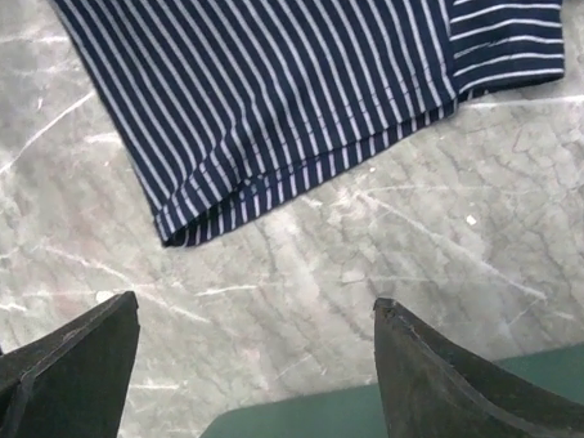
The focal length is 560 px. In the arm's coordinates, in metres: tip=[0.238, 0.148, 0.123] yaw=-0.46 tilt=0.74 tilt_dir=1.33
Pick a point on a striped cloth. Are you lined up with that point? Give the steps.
Striped cloth: at (279, 49)
Going straight down, the gripper lands at: (311, 244)
Error right in the image: about -0.014 m
Error up in the image: about 0.088 m
Image right, in the arm's axes = (cos(yaw), sin(yaw)) = (cos(-0.46), sin(-0.46)) = (0.896, -0.444)
Image up, in the arm's axes = (-sin(yaw), cos(yaw)) = (0.444, 0.896)
Move = error right * image right + error up * image up = -0.014 * (0.896, -0.444) + 0.088 * (0.444, 0.896) = (0.027, 0.085) m
Target = tip + move = (0.238, 0.148) + (0.027, 0.085) = (0.265, 0.233) m
Length of the move = sqrt(0.027^2 + 0.085^2) = 0.089 m
Lined up (within 0.02 m)? 0.089 >= 0.02, so no
